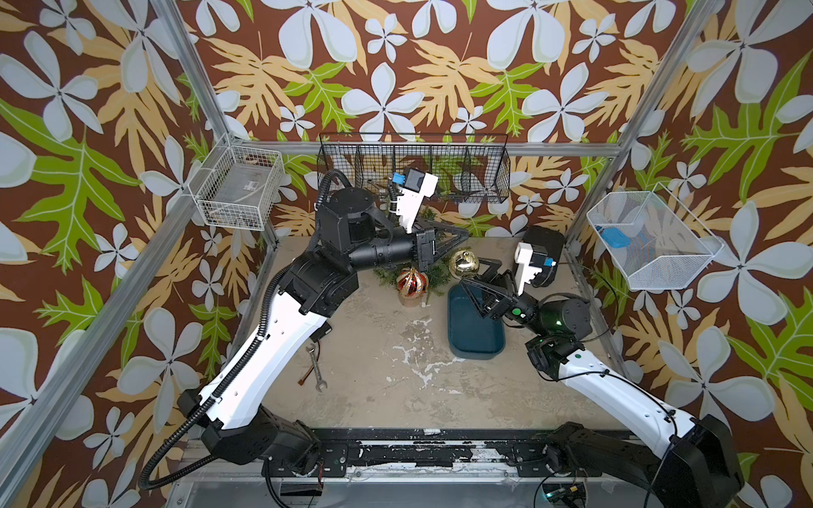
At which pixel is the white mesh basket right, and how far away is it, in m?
(667, 249), 0.801 m
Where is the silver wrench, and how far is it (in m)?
(310, 348), 0.939 m
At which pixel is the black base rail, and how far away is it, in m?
(438, 451), 0.774 m
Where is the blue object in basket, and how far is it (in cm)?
(615, 236), 88.0 cm
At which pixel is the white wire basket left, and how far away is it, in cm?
(239, 187), 87.4 cm
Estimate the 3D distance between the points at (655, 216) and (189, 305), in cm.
125.0
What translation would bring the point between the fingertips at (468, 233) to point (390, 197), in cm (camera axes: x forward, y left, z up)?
-5.1, 12.4, 4.8
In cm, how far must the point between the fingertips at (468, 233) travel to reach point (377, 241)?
15.2
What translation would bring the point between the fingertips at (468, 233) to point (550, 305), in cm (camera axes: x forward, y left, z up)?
4.4, -15.3, -12.0
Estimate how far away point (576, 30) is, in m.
0.737
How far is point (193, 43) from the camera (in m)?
0.756
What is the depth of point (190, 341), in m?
0.814
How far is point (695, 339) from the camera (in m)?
0.716
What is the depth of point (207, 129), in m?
0.866
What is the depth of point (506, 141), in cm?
91.8
